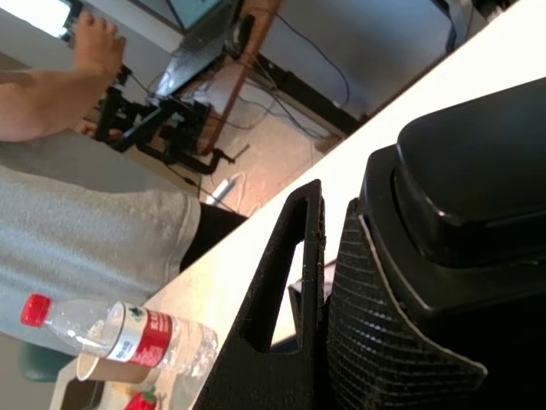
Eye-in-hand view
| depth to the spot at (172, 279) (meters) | 0.857 |
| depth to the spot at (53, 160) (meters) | 0.793 |
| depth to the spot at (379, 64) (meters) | 1.771 |
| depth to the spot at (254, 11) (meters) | 1.131 |
